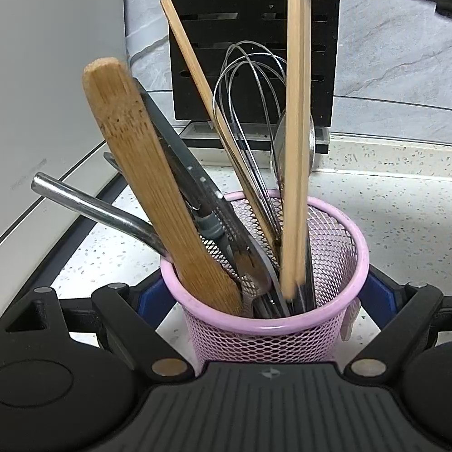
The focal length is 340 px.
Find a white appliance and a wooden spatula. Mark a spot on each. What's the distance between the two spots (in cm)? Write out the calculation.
White appliance: at (7, 13), depth ~ 15.2 cm
Wooden spatula: at (128, 127), depth ~ 8.0 cm
Difference in the image plane ~ 17.3 cm
Depth difference = 15.2 - 8.0 = 7.2 cm
Distance = sqrt(difference in the image plane**2 + depth difference**2) = sqrt(17.3**2 + 7.2**2) = 18.7 cm
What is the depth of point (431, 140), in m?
0.377
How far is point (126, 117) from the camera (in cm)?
7.9
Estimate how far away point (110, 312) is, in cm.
8.0
